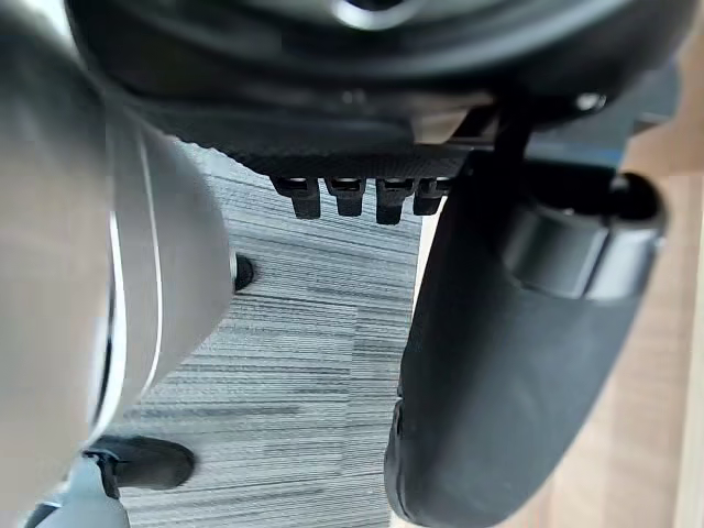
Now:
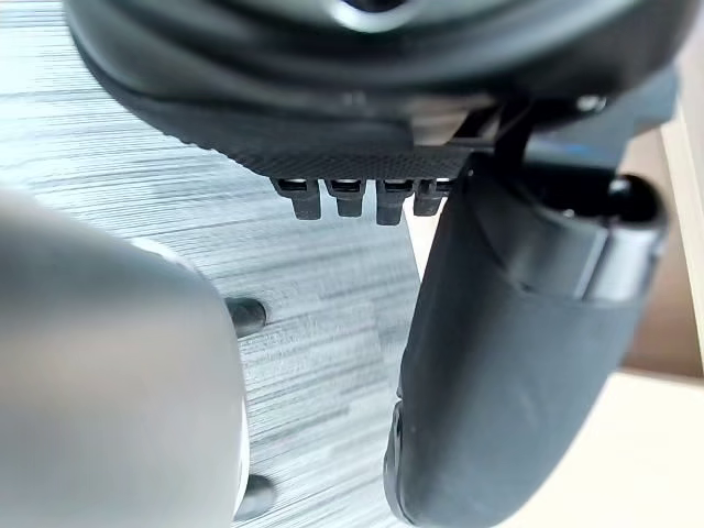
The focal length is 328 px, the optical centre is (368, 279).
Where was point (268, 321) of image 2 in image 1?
[247, 292]
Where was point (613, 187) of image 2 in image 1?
on the gripper
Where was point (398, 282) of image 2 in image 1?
[390, 298]
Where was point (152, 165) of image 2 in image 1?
hidden
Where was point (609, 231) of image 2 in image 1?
on the gripper
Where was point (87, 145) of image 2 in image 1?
hidden
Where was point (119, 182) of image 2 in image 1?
hidden
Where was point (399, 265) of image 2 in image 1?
[396, 282]
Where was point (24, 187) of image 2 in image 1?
hidden
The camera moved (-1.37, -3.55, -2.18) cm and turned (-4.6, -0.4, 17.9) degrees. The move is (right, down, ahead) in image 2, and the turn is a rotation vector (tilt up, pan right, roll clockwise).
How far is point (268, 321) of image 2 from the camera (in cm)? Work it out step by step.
Same point in image 1: (247, 292)
Lens distortion: small
Without the rotation = (247, 292) rotated by (4.6, 0.4, -17.9) degrees = (256, 302)
Disparity in y = 302 - 321 = -19 px
Pixels from centre = 302 - 279 = 23 px
Depth = (focal length * move down - pixels from centre * move ahead) / disparity = (328 * (-3.55) - 23 * (-2.18)) / (-19) = (-1164.4 - (-50.14)) / (-19) = -1114.26 / (-19) = 58.6 cm
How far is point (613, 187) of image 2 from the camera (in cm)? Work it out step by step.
Same point in image 1: it moves with the camera, so can't triangulate
Depth ~ 5.0 cm
